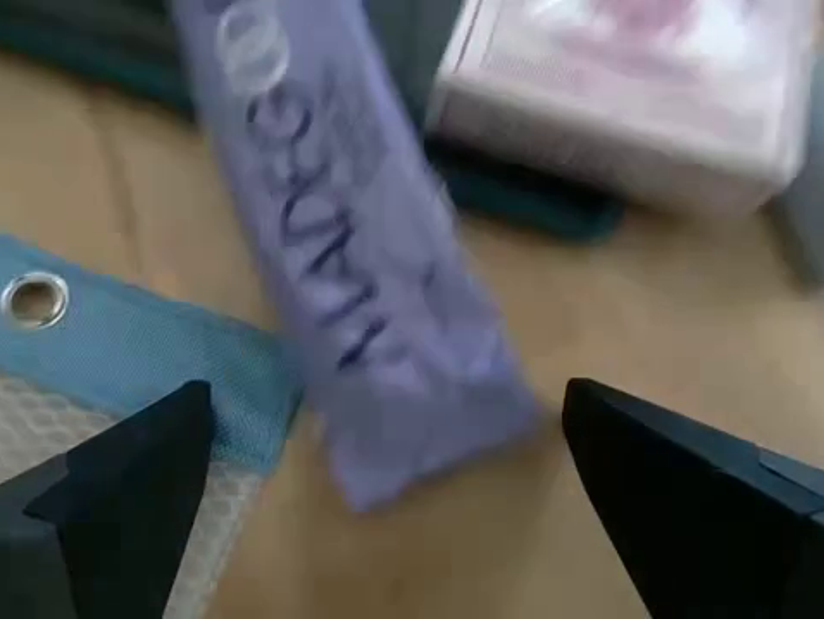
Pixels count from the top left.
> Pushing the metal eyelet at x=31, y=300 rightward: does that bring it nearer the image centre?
yes
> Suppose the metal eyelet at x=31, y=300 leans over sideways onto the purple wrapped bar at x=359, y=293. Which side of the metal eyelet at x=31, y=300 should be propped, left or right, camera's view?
right
